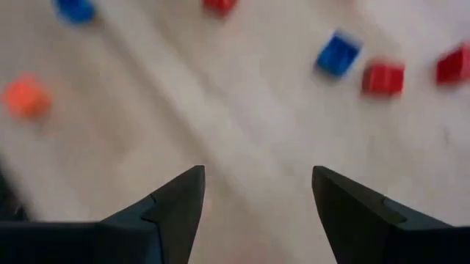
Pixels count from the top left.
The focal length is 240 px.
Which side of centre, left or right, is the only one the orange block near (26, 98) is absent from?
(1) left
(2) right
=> (2)
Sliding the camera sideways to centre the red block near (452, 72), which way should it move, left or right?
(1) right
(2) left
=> (1)
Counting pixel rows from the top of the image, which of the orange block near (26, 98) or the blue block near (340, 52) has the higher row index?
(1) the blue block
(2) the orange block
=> (2)
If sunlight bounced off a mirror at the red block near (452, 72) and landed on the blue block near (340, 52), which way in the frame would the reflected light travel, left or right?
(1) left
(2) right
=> (1)
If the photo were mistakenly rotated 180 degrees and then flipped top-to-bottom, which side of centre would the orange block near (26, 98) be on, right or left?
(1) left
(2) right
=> (2)
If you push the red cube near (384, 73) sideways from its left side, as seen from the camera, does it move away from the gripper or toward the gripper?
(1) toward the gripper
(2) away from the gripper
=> (2)
